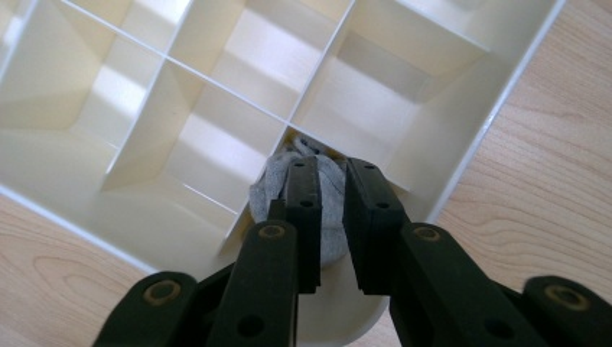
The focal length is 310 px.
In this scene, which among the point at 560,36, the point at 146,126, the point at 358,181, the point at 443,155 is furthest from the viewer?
the point at 560,36

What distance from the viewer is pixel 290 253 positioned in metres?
0.063

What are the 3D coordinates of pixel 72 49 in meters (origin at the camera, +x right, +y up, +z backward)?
(-0.115, 0.061, -0.153)

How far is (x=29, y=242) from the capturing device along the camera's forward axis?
187mm

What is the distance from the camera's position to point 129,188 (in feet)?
0.487

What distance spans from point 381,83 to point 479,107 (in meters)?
0.074

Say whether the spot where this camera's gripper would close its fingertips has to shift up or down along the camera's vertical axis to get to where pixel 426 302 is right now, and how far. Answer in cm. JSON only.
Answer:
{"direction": "down", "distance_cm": 1.7}

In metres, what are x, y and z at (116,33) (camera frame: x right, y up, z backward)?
(-0.105, 0.077, -0.173)

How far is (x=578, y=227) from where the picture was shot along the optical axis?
176mm

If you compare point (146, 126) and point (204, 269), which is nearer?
point (204, 269)

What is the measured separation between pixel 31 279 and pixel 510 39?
0.276 metres

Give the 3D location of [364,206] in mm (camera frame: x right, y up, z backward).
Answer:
(14, -8, -77)

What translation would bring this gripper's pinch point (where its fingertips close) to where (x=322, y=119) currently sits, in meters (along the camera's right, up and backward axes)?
(0.001, 0.036, -0.061)

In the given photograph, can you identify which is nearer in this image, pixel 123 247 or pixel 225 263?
pixel 123 247

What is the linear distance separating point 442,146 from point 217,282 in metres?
0.095

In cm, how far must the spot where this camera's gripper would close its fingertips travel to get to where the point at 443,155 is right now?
4.3

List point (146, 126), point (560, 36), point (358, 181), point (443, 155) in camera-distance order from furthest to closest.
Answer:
point (560, 36) > point (146, 126) > point (443, 155) > point (358, 181)

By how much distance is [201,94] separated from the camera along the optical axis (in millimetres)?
174

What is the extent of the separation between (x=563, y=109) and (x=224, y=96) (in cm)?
18.7

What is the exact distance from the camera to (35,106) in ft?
0.493

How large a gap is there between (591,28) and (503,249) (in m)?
0.128

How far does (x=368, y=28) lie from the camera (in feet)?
0.509

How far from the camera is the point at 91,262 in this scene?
187mm

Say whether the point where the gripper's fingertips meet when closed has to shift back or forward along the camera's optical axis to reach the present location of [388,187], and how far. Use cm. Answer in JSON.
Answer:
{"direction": "back", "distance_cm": 2.8}

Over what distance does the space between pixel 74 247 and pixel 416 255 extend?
20.5 cm

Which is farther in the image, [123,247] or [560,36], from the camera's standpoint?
[560,36]

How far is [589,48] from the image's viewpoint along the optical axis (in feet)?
0.552
